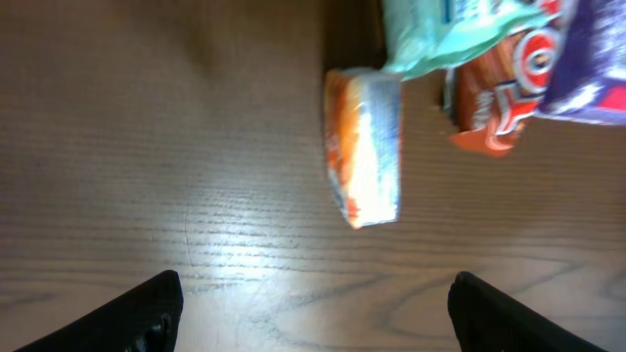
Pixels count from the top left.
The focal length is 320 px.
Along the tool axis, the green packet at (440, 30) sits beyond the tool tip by 10.1 cm.
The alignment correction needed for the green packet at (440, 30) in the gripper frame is 6.2 cm right and 6.8 cm up.
